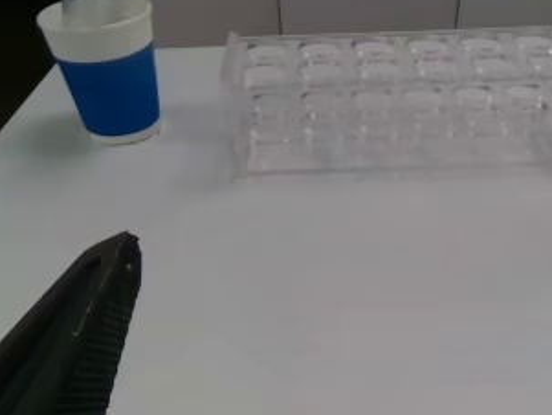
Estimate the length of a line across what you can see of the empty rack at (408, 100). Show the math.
Real span ≈ 9.6 cm
Edges: (408, 32), (409, 171)
Apparent span = √((409 - 408)² + (171 - 32)²) = 139 px
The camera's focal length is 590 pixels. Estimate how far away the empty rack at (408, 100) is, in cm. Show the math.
Distance from the camera = focal length · real span / apparent span = 590 · 9.6 / 139 = 40.7 cm
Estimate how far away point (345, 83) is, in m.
0.373
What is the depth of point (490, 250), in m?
0.345
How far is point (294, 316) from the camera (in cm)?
31.2
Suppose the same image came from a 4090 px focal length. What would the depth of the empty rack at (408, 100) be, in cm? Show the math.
Distance from the camera = focal length · real span / apparent span = 4090 · 9.6 / 139 = 282.5 cm
